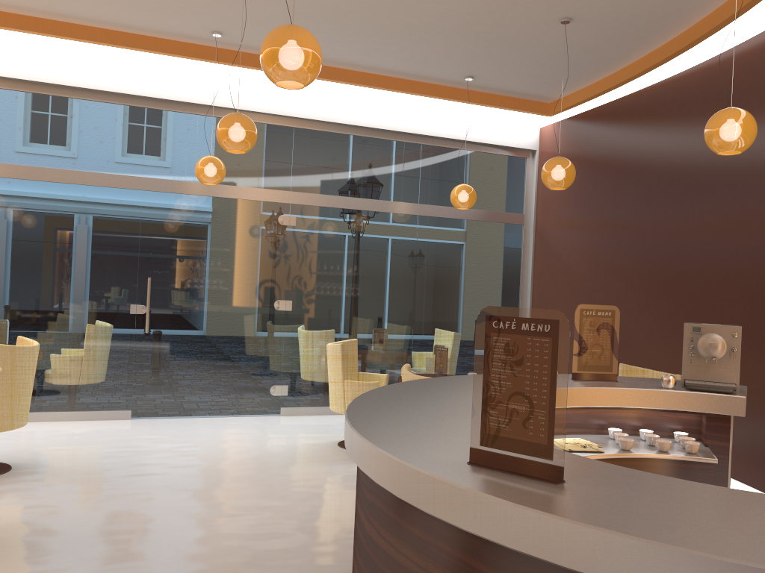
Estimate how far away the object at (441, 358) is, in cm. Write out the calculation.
Endpoints: (441, 345), (440, 374)
True span ~ 29.8 cm
Span in the image = sqrt((441 - 440)**2 + (374 - 345)**2) = 29 px
Focal length ~ 660 px
Distance from the camera = focal length * true span / span in the image = 660 * 29.8 / 29 = 678.2 cm
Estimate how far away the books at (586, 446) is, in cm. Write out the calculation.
Endpoints: (565, 444), (602, 445)
True span ~ 18.1 cm
Span in the image = sqrt((602 - 565)**2 + (445 - 444)**2) = 37 px
Distance from the camera = focal length * true span / span in the image = 660 * 18.1 / 37 = 322.9 cm
